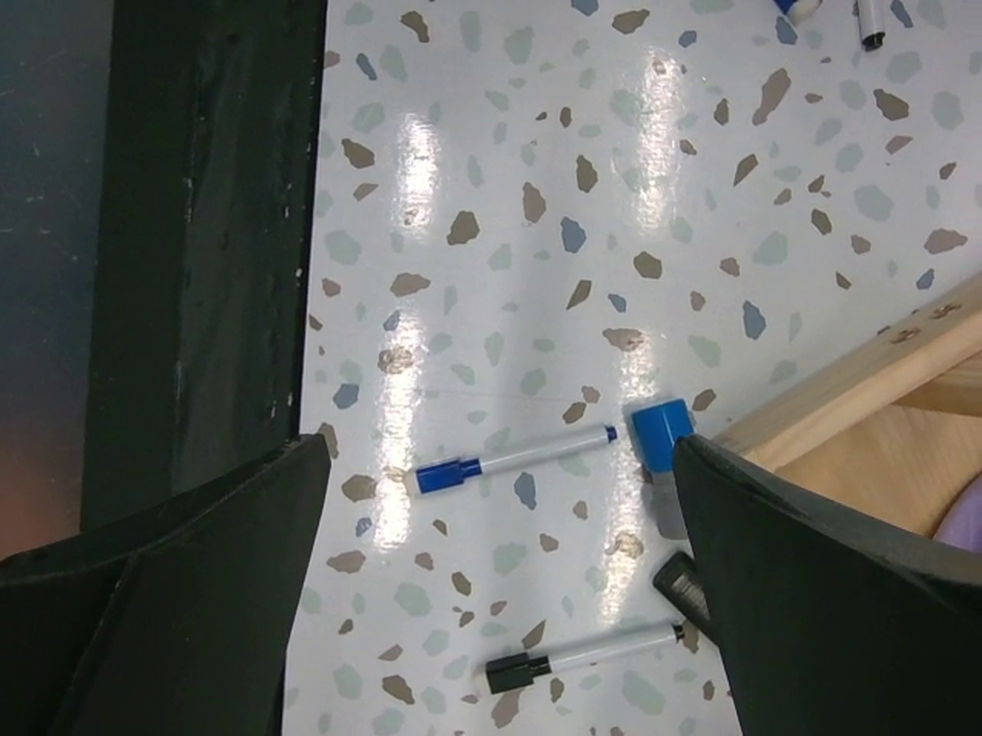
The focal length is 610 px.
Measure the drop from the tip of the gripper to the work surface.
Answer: The drop is 167 millimeters.
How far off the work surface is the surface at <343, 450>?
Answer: It's 0 millimeters up.
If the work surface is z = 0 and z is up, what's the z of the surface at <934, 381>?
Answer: Its height is 54 millimeters.
